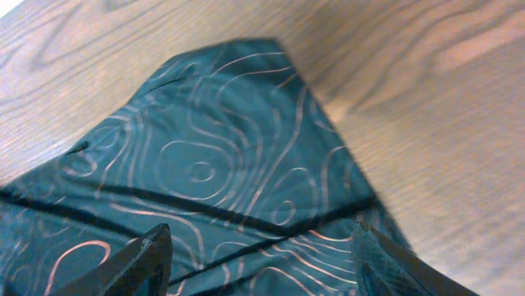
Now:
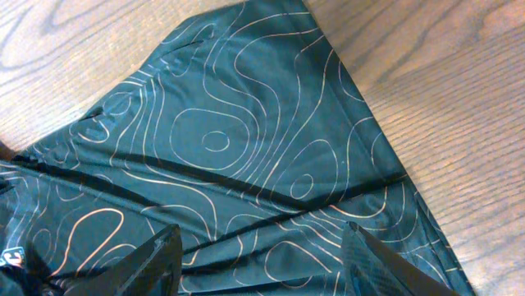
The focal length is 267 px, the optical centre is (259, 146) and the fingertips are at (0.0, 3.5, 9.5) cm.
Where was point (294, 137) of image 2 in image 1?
[274, 166]
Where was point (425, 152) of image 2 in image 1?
[393, 177]
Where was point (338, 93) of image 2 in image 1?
[313, 125]
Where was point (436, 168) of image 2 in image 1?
[404, 192]
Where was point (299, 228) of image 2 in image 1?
[281, 254]
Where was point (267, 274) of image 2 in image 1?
out of view
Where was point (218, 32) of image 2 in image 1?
[201, 70]
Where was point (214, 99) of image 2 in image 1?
[198, 132]
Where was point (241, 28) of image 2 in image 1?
[222, 67]
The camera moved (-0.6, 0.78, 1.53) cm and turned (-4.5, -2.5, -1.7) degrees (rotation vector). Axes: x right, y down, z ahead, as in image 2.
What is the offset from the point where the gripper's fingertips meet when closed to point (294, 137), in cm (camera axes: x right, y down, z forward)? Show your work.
Same point in image 1: (274, 166)
Lens distortion: small
Without the rotation = (274, 166) rotated by (4.5, 2.5, 1.7) degrees = (285, 146)
Parallax in x = 285 - 294 = -9 px, too small to triangulate
Depth by eye: about 24.1 cm
Right of the camera = (x - centre x) * depth / focal length = (294 - 259) * 24.1 / 267 = 3.2 cm
Down from the camera = (y - centre y) * depth / focal length = (137 - 146) * 24.1 / 267 = -0.8 cm
From the fingertips = (right, down, depth) - fingertips = (3.2, -0.8, 24.1) - (0.0, 3.5, 9.5) = (3.2, -4.3, 14.6) cm
Between the fingers? no
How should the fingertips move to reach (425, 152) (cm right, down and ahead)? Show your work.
Same point in image 1: (393, 177)
Lens distortion: small
Without the rotation = (393, 177) rotated by (4.5, 2.5, 1.7) degrees = (406, 161)
Parallax in x = 406 - 425 = -19 px
Pixels from centre = 406 - 259 = 147 px
Depth = (focal length * move right - pixels from centre * move ahead) / parallax = (267 * (-0.6) - 147 * 1.53) / (-19) = (-160.2 - 224.91) / (-19) = -385.11 / (-19) = 20.3 cm
Right of the camera = (x - centre x) * depth / focal length = (425 - 259) * 20.3 / 267 = 12.6 cm
Down from the camera = (y - centre y) * depth / focal length = (152 - 146) * 20.3 / 267 = 0.5 cm
From the fingertips = (right, down, depth) - fingertips = (12.6, 0.5, 20.3) - (0.0, 3.5, 9.5) = (12.6, -3.0, 10.8) cm
Between the fingers? no
